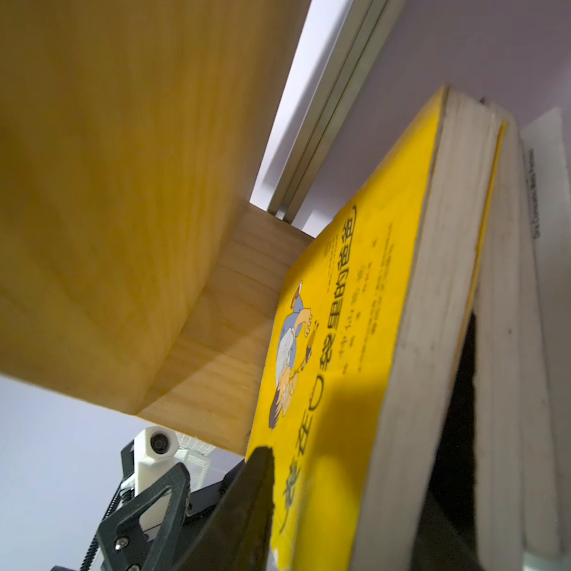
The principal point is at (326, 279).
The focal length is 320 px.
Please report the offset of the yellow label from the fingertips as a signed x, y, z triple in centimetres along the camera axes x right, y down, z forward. (0.5, -2.6, 0.3)
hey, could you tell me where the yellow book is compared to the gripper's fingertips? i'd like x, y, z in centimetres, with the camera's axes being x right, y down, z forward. (1.4, -4.1, -0.8)
